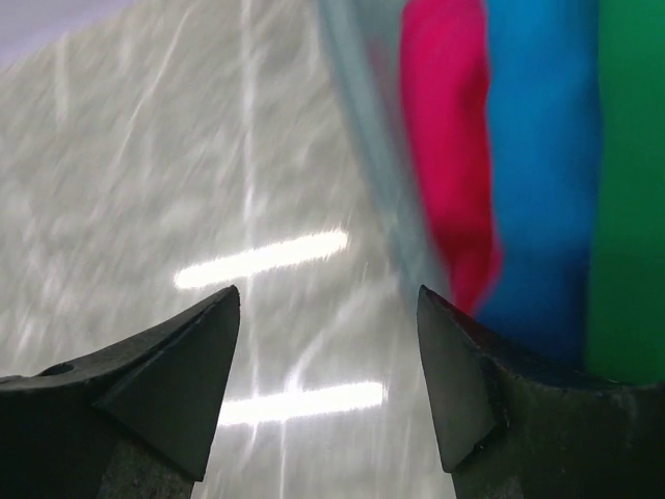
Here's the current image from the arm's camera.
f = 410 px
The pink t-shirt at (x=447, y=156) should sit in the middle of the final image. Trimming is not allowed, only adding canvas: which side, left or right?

right

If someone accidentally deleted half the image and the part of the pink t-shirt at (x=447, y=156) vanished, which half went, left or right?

right

